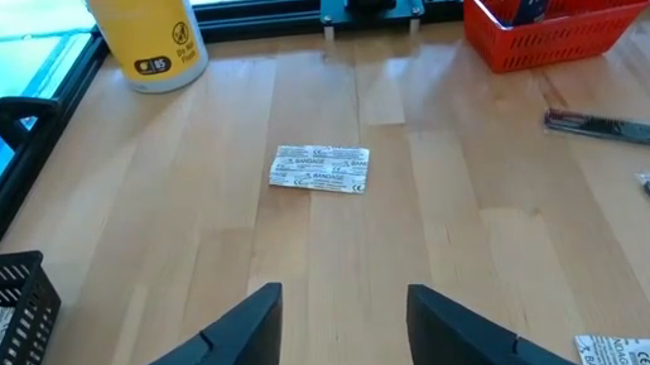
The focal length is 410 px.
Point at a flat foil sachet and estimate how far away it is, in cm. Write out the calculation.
Pixel: (321, 169)
Endpoints: (271, 163), (368, 171)
Size in the image = sqrt((368 - 271)^2 + (171 - 163)^2) = 97 px
Real size: about 9.3 cm
Distance from the camera = focal length * real size / size in the image = 410 * 9.3 / 97 = 39.3 cm
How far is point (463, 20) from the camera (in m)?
0.512
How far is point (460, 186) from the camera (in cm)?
35.4
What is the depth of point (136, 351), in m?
0.295
